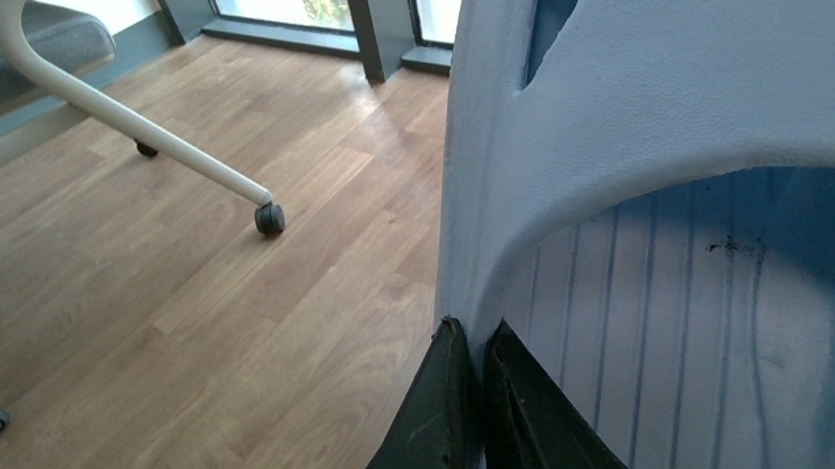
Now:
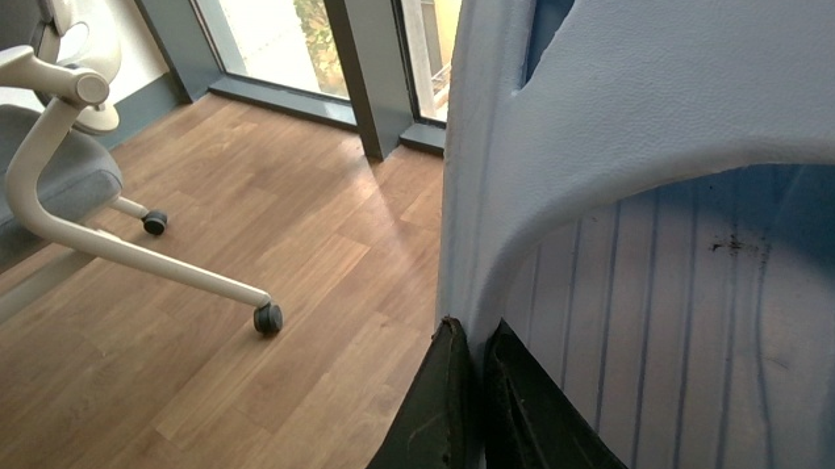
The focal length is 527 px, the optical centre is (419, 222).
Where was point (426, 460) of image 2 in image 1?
on the gripper
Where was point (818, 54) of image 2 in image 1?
on the gripper
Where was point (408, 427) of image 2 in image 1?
on the gripper
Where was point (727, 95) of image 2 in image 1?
on the gripper
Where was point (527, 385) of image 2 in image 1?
on the gripper
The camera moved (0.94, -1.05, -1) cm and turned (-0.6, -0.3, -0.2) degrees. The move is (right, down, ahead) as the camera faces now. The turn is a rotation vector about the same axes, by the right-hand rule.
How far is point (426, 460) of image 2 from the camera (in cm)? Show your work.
Match in image 1: it moves with the camera, so can't triangulate
Depth by eye: about 6.4 cm
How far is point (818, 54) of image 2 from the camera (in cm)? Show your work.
Match in image 1: it moves with the camera, so can't triangulate
Depth by eye: about 5.9 cm
